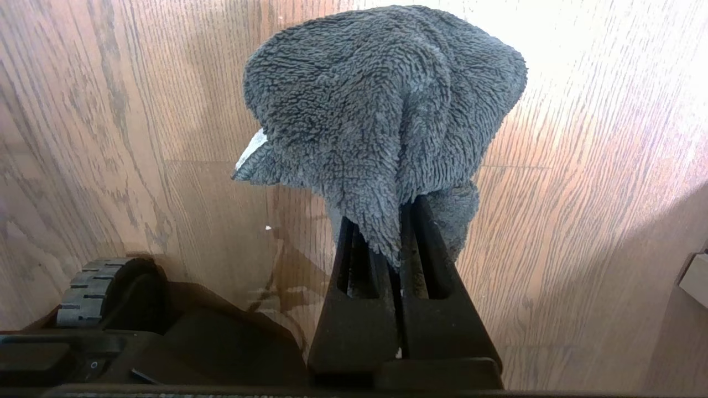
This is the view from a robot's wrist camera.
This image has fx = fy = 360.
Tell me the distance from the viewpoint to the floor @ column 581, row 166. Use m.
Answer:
Roughly 0.504 m.
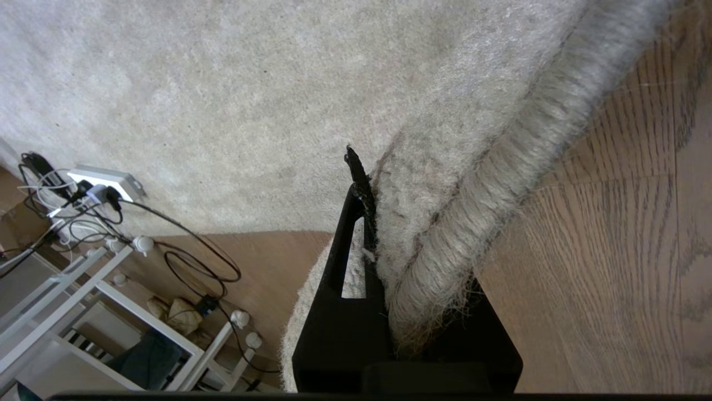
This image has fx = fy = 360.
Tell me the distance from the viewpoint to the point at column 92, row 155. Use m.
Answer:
Roughly 0.825 m.
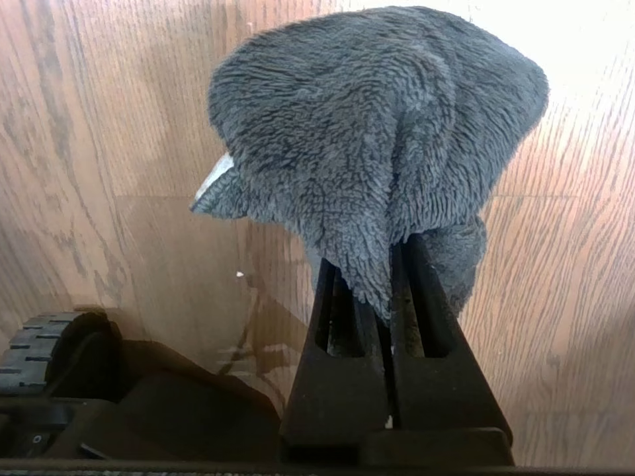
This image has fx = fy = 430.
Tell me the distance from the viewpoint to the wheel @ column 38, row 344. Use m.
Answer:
Roughly 0.464 m.
